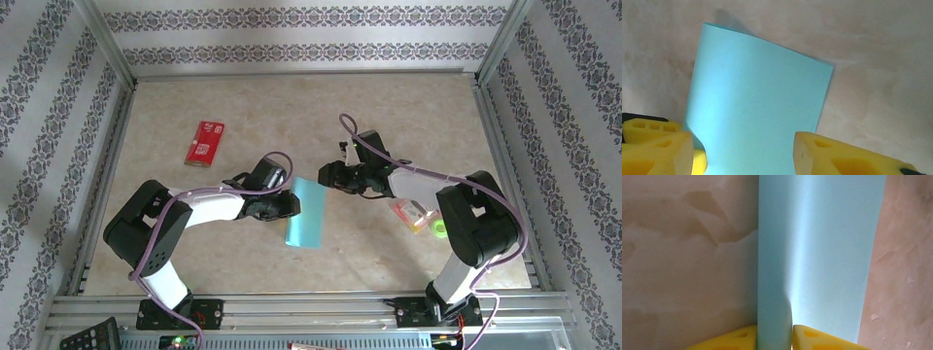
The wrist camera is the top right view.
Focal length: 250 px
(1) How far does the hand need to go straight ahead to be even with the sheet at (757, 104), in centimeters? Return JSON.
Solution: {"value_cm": 5.4}
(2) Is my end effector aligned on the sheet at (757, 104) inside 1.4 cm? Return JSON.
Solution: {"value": false}
